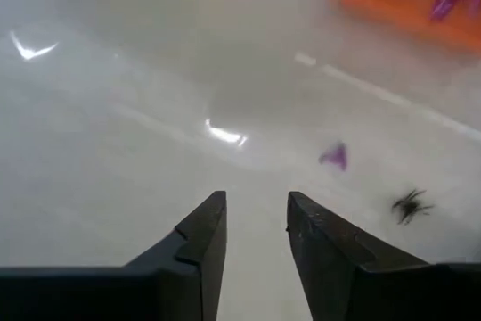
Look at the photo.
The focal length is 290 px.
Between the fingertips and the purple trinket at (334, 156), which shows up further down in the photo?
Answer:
The fingertips.
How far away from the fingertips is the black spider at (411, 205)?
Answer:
Approx. 0.210 meters.
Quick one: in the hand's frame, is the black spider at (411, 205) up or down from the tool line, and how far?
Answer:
0.074 meters down.
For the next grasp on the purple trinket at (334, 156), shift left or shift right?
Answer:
Right.
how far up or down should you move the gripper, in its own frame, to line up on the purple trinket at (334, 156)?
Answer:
0.031 meters down.
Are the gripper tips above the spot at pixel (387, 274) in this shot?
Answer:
Yes.
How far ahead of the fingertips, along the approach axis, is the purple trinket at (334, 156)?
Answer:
Approx. 0.141 meters.
